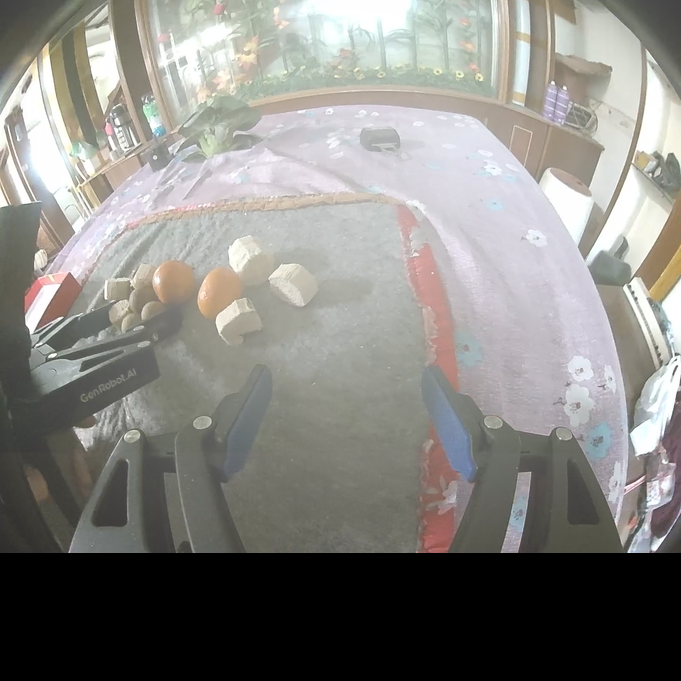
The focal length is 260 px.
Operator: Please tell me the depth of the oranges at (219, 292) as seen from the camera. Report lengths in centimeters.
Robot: ~14.1 cm
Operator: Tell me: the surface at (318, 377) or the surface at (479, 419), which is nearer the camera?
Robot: the surface at (479, 419)
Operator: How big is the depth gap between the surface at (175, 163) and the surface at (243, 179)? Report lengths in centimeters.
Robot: ~14.4 cm
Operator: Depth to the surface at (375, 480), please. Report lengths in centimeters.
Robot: ~9.7 cm
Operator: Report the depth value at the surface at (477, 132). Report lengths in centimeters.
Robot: ~34.7 cm
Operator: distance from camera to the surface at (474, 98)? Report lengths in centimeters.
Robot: ~81.8 cm
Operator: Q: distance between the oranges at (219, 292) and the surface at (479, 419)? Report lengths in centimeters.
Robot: ~14.3 cm
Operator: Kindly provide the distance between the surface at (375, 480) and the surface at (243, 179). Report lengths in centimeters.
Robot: ~32.3 cm
